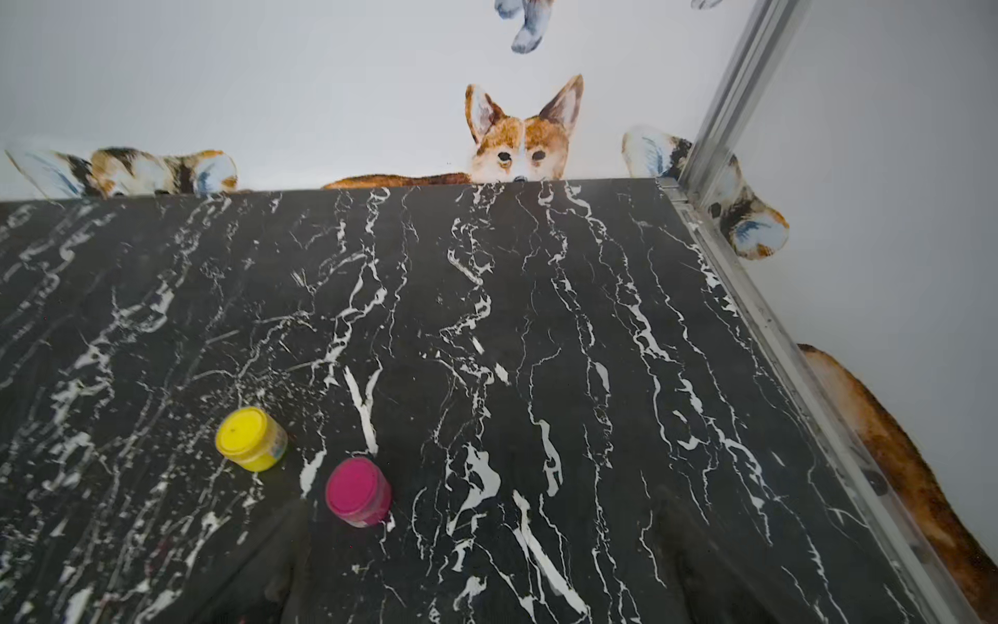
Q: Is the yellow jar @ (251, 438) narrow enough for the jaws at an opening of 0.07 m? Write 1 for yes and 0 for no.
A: 1
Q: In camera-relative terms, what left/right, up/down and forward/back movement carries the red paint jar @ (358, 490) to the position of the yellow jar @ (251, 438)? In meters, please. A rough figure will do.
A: Left by 0.08 m; up by 0.02 m; forward by 0.02 m
